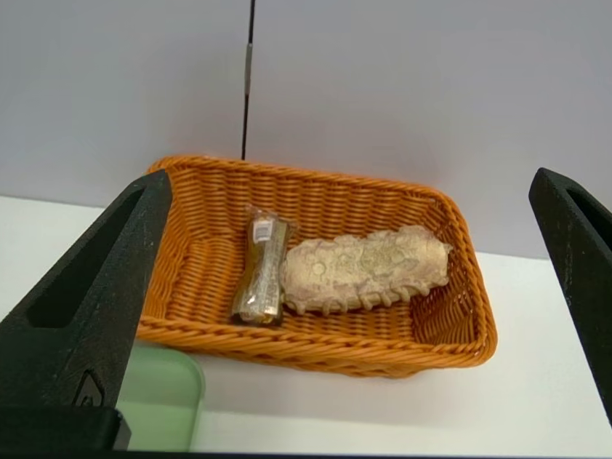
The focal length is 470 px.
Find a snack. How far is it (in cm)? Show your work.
Location: (348, 273)
Opposite edges: (283, 282), (447, 259)
Span in pixels = sqrt((447 - 283)^2 + (282 - 259)^2) = 166 px
True span ≈ 14.2 cm
Distance from the camera = focal length * true span / span in pixels = 470 * 14.2 / 166 = 40.2 cm
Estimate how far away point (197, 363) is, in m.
0.40
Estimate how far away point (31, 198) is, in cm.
50.9
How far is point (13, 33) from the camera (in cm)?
38.2
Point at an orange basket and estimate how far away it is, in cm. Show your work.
Location: (203, 251)
Opposite edges: (308, 369), (334, 174)
Span in pixels = sqrt((334 - 308)^2 + (369 - 174)^2) = 197 px
True span ≈ 18.0 cm
Distance from the camera = focal length * true span / span in pixels = 470 * 18.0 / 197 = 42.9 cm
